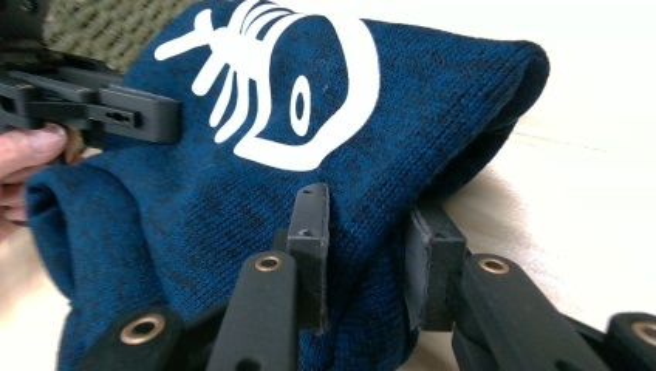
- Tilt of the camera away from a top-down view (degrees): 39
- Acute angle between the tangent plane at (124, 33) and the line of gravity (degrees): 3
